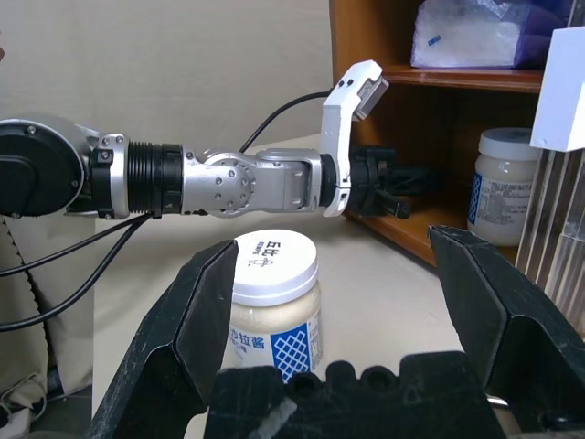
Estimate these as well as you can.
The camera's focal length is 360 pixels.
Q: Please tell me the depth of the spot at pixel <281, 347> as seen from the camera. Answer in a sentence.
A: The camera is separated from the spot at pixel <281, 347> by 0.19 meters.
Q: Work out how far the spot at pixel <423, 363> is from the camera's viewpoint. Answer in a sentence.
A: Measured from the camera, the spot at pixel <423, 363> is 0.06 meters away.
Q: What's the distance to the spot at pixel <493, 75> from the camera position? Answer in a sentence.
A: Seen from the camera, the spot at pixel <493, 75> lies at a depth of 0.22 meters.
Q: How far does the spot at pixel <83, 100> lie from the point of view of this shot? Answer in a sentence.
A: Measured from the camera, the spot at pixel <83, 100> is 0.89 meters away.
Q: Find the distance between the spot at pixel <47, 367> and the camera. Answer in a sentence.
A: The image puts the spot at pixel <47, 367> at a depth of 1.12 meters.
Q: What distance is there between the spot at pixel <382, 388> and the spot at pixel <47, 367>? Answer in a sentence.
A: The estimated distance from the spot at pixel <47, 367> to the spot at pixel <382, 388> is 1.38 meters.
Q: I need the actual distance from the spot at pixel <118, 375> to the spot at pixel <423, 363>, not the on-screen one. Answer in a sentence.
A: The distance from the spot at pixel <118, 375> to the spot at pixel <423, 363> is 0.05 meters.
